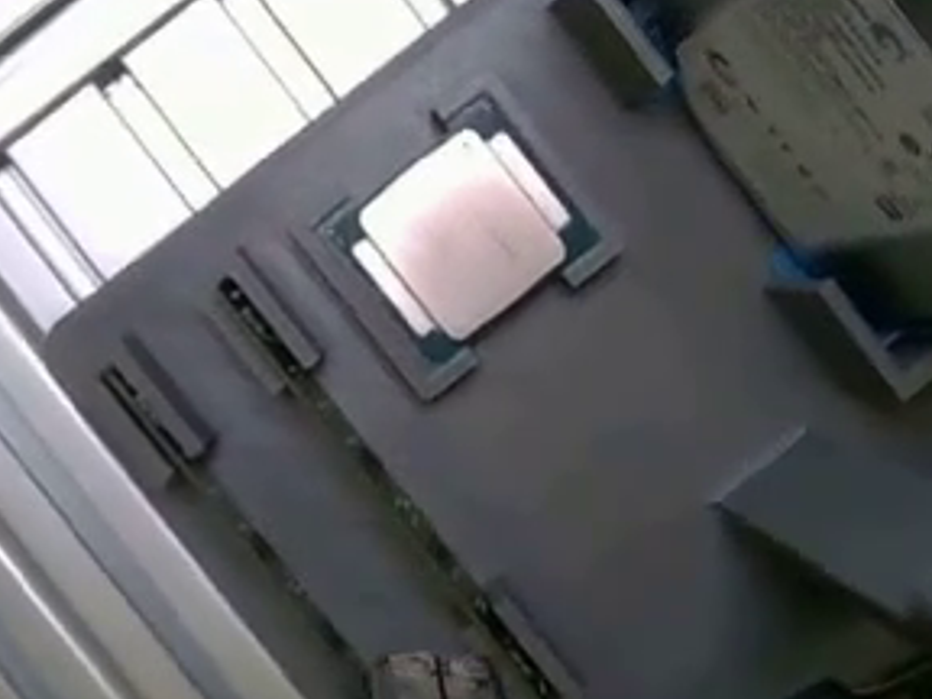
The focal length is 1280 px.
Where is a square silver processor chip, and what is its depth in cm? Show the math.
Location: (457, 241)
Opposite edges: (387, 295), (538, 174)
Apparent size = √((538 - 387)² + (295 - 174)²) = 193 px
Physical size ≈ 4.9 cm
Distance = focal length · physical size / apparent size = 1280 · 4.9 / 193 = 32.5 cm
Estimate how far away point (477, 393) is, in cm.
33.3
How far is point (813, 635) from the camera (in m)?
0.335
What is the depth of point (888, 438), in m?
0.332
